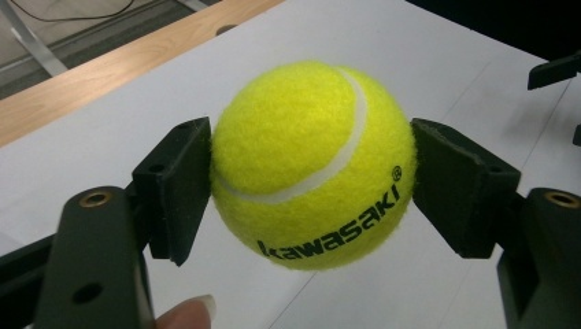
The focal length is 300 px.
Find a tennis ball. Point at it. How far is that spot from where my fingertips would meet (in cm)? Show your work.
Where the fingertips would meet: at (303, 151), depth ≈ 10.8 cm
Tennis ball: at (313, 167), depth ≈ 6.3 cm
Ahead = object depth - fingertip depth = 6.3 - 10.8 = -4.5 cm
Right of the fingertips ≈ 0.0 cm
Down from the fingertips ≈ 0.5 cm
Distance = √(ahead² + right² + down²) = √((-4.5)² + 0.0² + 0.5²) = 4.5 cm
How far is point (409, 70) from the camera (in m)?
0.39
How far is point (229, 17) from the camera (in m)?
0.48
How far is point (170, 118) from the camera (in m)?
0.32
